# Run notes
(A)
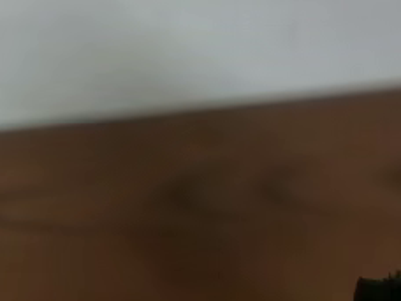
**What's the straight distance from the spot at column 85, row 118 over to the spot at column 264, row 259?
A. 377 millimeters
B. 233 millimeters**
B

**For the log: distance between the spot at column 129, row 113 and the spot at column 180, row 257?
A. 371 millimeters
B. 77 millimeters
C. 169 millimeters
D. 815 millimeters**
C

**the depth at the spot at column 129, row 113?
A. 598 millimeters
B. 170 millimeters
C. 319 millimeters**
A

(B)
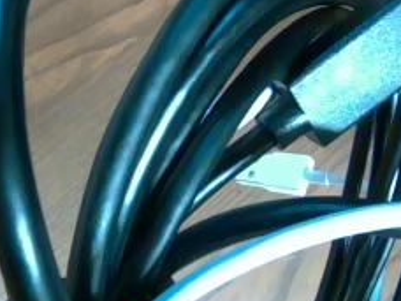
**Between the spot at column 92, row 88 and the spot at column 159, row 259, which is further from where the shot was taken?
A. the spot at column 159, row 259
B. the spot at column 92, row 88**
B

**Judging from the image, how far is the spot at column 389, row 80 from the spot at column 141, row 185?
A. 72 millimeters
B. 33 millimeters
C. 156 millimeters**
A

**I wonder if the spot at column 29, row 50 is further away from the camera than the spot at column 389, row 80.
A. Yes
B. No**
A

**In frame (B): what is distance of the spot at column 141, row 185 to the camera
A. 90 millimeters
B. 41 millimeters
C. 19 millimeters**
A

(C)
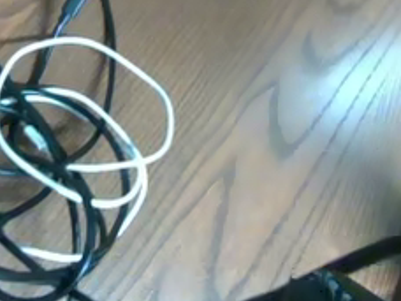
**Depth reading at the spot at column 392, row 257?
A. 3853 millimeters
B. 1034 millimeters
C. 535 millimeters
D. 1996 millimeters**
C

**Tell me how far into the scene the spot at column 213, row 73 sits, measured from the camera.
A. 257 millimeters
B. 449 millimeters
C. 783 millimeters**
B

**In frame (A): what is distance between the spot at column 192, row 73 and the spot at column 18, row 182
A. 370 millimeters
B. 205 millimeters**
B

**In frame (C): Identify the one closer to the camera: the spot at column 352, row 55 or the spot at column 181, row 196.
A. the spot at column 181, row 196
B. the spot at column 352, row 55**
A

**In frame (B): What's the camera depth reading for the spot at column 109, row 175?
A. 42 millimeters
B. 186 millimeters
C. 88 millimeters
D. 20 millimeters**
C

